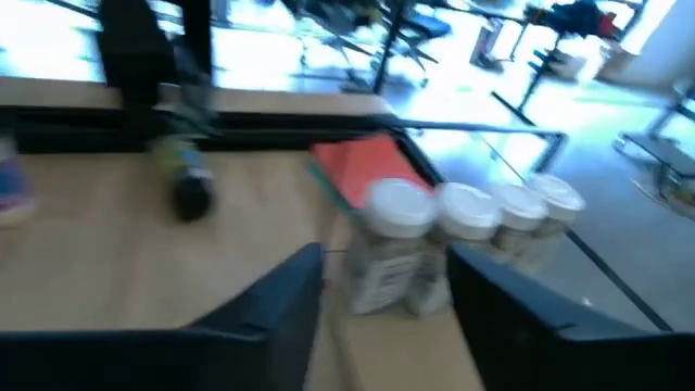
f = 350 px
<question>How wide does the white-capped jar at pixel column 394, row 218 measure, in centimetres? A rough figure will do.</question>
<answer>5 cm</answer>
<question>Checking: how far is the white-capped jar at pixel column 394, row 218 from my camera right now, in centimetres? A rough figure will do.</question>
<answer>22 cm</answer>
